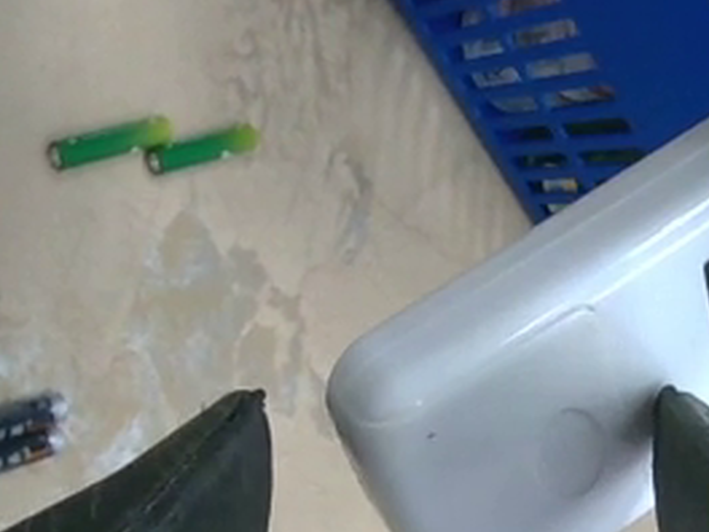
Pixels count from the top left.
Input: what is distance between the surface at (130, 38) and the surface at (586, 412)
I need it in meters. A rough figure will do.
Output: Roughly 0.29m
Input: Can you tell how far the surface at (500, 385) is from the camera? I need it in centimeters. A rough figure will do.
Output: Roughly 13cm
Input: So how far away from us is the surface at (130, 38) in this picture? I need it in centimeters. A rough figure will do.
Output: Roughly 39cm
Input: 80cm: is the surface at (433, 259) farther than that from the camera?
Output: Nope
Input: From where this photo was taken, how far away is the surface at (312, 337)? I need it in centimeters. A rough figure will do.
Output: Roughly 43cm
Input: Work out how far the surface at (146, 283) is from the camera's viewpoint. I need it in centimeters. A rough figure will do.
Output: Roughly 39cm
